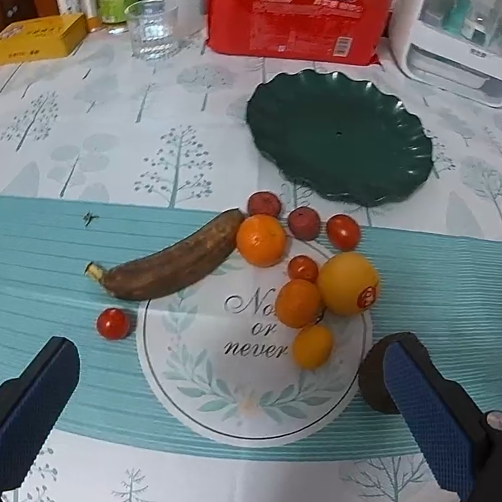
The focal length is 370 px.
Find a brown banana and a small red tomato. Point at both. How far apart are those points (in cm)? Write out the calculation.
Brown banana: pixel (155, 276), depth ~ 29.3 cm
Small red tomato: pixel (342, 230), depth ~ 33.0 cm
Gap across the image ~ 17.1 cm
Depth gap = 33.0 - 29.3 = 3.7 cm
Total distance = sqrt(gap across the image**2 + depth gap**2) = sqrt(17.1**2 + 3.7**2) = 17.5 cm
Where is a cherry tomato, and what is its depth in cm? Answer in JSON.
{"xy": [303, 268], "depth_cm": 30.8}
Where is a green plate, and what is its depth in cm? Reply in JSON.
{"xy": [339, 137], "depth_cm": 42.8}
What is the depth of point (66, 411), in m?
0.254
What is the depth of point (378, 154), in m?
0.413
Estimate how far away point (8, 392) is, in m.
0.075
